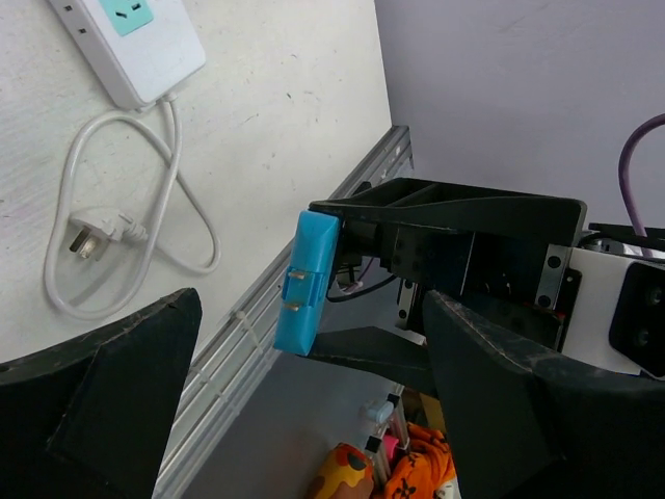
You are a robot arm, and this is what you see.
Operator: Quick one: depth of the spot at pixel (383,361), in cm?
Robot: 20.7 cm
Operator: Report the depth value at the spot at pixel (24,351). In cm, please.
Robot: 26.2 cm
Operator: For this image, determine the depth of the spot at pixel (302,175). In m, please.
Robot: 0.511 m
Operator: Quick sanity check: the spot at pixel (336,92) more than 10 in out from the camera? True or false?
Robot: True
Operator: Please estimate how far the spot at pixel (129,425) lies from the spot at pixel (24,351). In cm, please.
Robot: 22.2 cm
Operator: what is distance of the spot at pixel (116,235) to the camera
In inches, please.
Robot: 11.0 in
